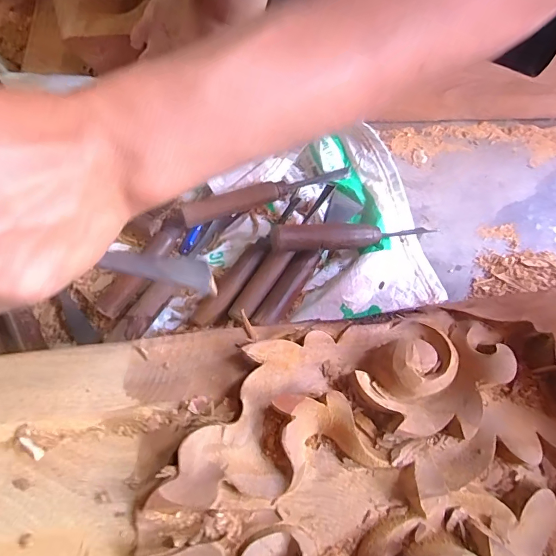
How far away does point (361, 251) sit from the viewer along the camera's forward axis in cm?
47.8

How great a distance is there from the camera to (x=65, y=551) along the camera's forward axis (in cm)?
25.4

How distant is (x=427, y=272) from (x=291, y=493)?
314 millimetres

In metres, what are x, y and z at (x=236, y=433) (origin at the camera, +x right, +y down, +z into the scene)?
(-0.028, 0.104, 0.272)

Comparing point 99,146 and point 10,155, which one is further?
point 99,146

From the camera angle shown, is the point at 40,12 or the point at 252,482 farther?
the point at 40,12

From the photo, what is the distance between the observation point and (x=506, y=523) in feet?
0.860

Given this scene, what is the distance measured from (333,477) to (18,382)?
24.0 centimetres

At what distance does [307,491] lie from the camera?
0.872ft

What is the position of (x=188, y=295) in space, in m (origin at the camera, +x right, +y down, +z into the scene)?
(-0.106, 0.020, 0.483)

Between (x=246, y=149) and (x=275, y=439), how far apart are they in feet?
0.626

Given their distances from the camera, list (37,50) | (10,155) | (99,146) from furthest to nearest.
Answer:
(37,50) → (99,146) → (10,155)

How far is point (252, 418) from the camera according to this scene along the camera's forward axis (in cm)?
28.0

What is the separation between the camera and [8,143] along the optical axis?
5.42 inches

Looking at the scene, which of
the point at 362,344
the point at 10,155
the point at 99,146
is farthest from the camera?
the point at 362,344

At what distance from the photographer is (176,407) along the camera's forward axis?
29.4 cm

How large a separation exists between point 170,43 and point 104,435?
1.170ft

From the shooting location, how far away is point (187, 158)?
0.175 m

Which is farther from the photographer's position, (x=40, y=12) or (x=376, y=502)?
(x=40, y=12)

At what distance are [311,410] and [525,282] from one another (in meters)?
0.346

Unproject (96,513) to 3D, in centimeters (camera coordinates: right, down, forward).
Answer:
(-11.7, 15.1, 26.1)

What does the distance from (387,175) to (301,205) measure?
0.119 m

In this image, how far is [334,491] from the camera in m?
0.270
